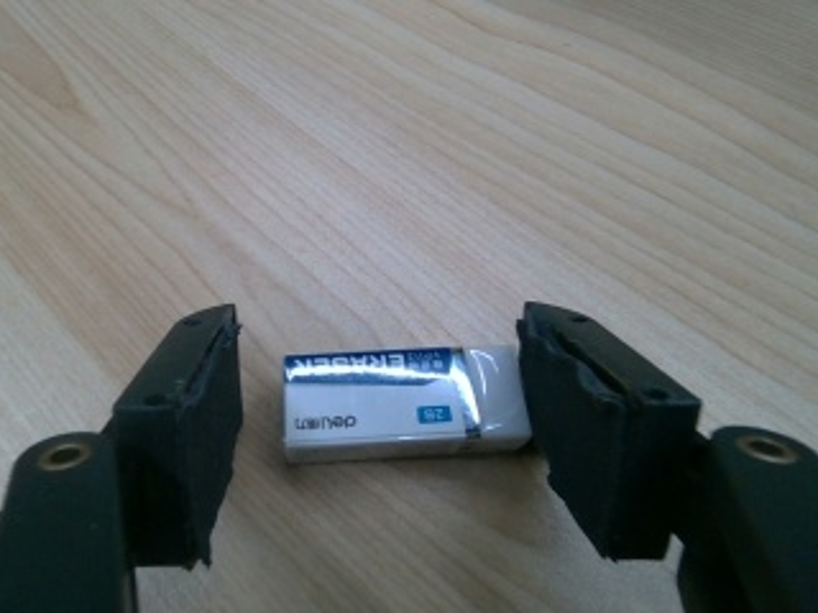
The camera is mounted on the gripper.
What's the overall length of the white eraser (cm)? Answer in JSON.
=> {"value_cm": 4.0}
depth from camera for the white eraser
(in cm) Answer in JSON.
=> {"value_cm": 10.0}
